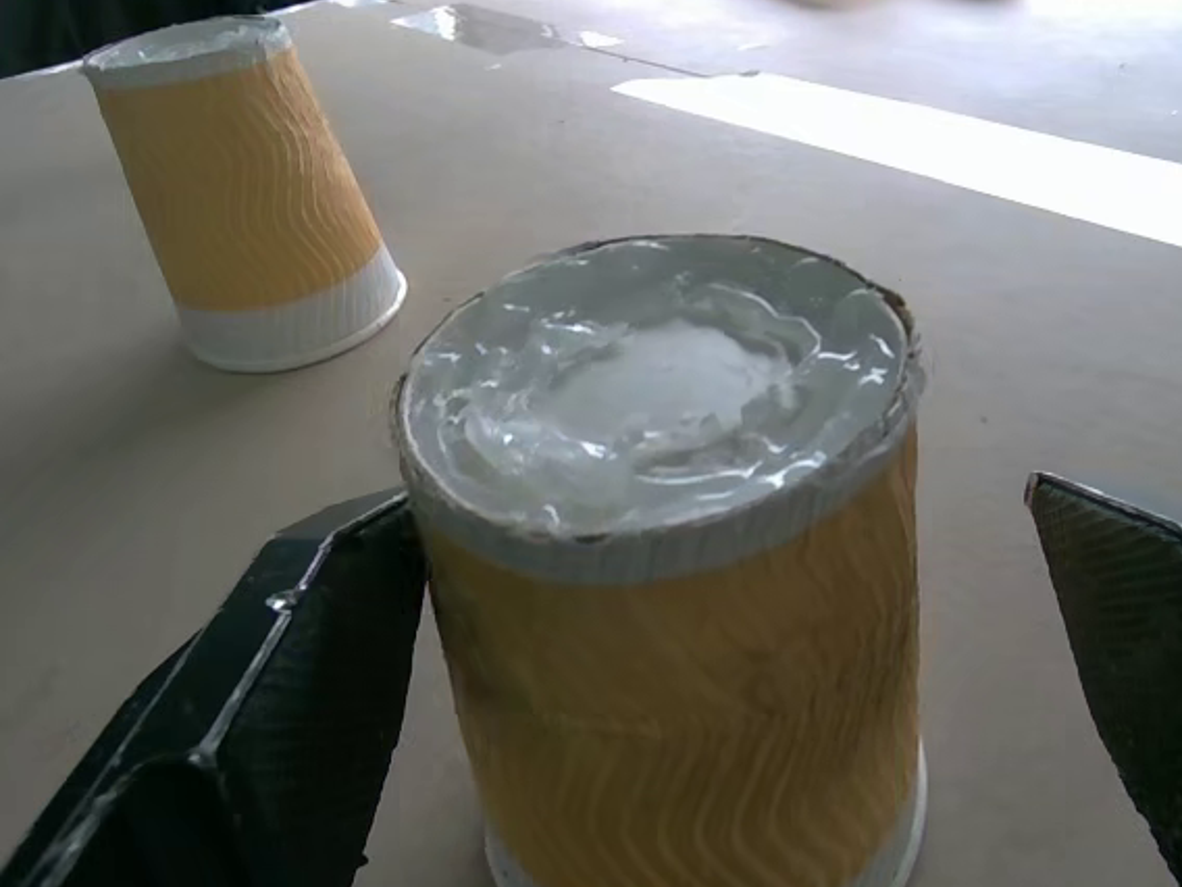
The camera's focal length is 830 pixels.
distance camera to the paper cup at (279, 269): 0.23 m
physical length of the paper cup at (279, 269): 0.10 m
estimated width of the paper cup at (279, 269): 0.06 m
